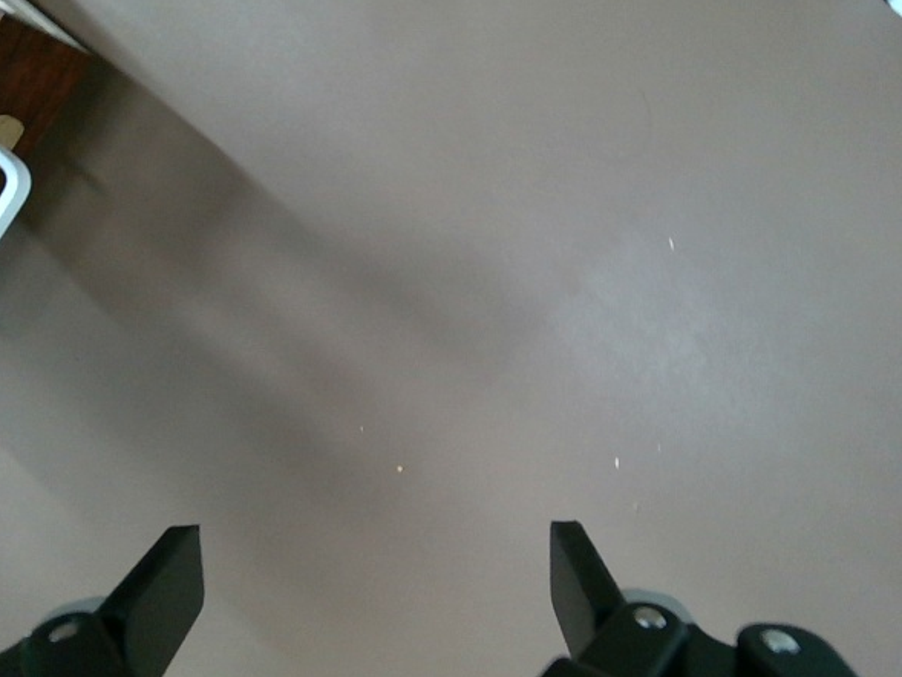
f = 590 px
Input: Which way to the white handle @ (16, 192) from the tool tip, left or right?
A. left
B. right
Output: A
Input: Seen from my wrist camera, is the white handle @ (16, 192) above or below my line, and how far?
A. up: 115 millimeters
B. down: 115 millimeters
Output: A
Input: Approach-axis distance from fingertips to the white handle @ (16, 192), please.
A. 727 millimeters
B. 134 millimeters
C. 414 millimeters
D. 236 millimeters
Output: D
